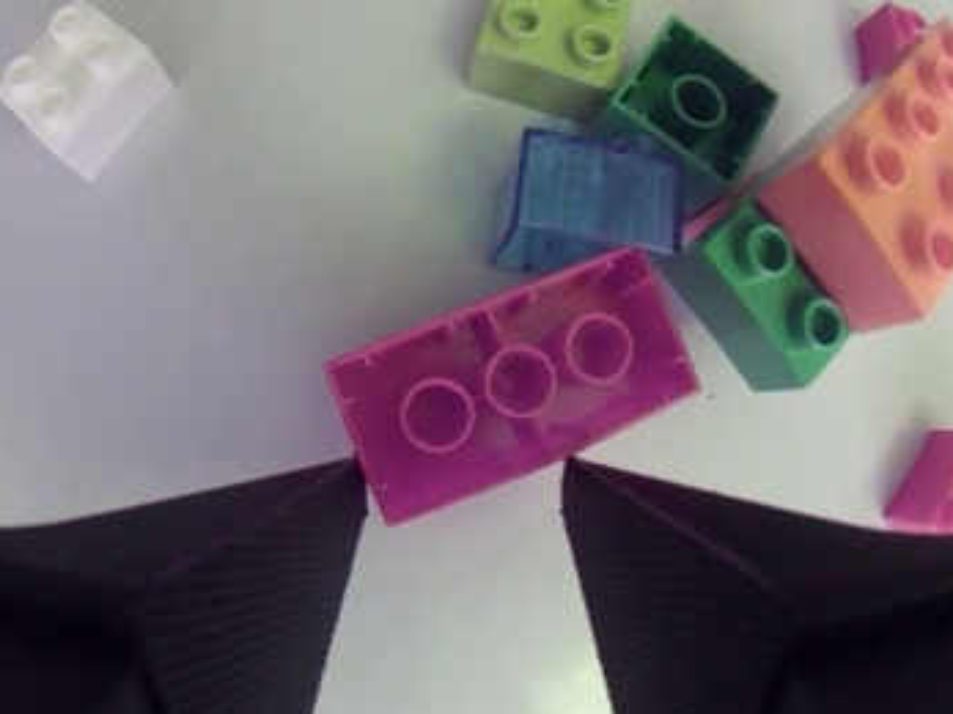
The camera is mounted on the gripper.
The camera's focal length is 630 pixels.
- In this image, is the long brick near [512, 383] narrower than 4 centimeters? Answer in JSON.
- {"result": true}
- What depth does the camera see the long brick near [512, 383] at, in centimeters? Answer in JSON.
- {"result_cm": 11}
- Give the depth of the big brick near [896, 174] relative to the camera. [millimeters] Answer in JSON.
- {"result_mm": 78}
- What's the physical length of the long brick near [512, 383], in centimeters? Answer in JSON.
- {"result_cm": 6}
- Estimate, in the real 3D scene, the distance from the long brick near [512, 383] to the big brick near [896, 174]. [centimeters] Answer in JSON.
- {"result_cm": 7}
